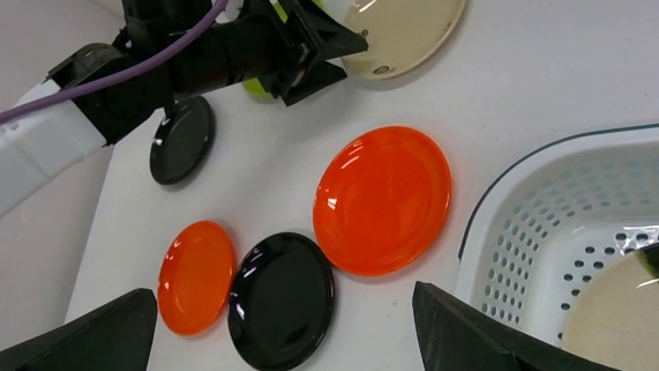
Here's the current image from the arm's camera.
The perforated plastic bin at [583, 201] closer than 0.1 m to the fingertips?
A: No
B: Yes
A
Please estimate how far the glossy black plate at [281, 302] lies ahead of the gripper tips along its pointing axis.
A: 0.105 m
B: 0.182 m
B
Exercise: find the lateral displacement from the fingertips to the glossy black plate at [281, 302]. (in meters)
0.014 m left
